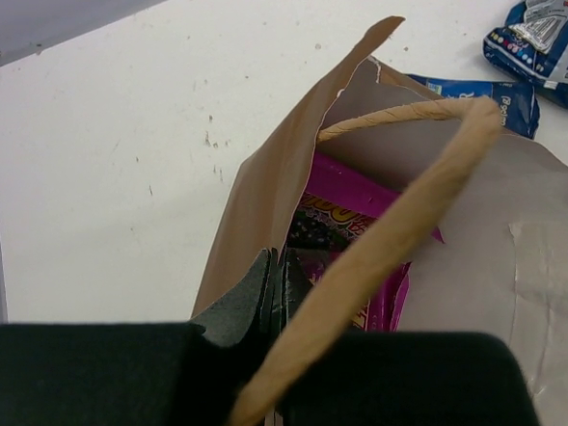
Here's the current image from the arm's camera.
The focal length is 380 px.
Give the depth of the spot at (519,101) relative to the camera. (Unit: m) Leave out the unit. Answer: 0.376
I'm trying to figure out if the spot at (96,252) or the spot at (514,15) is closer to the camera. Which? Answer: spot at (514,15)
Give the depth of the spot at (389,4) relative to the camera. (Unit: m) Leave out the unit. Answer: 0.470
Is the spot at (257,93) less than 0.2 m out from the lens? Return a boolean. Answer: False
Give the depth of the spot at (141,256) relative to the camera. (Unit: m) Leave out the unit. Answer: 0.452
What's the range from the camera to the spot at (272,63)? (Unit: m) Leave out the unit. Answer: 0.481
